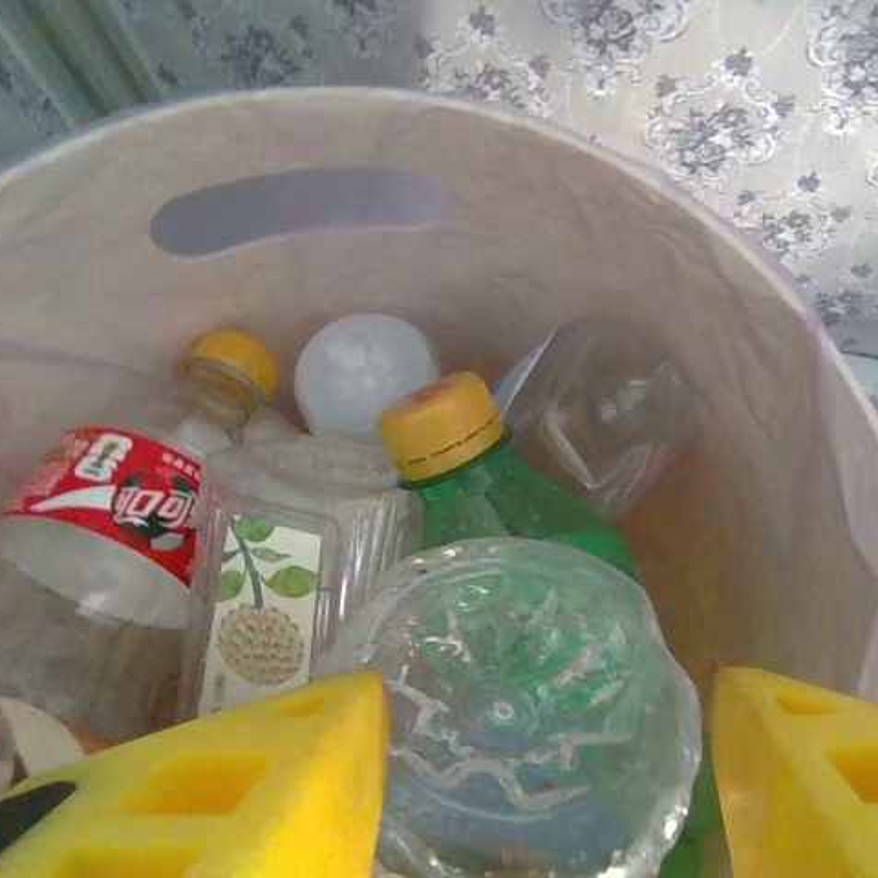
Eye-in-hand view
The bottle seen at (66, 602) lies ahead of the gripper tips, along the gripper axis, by 2.9 inches.
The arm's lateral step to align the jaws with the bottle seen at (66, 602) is 4.8 inches to the left.
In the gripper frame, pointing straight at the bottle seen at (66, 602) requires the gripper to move down.
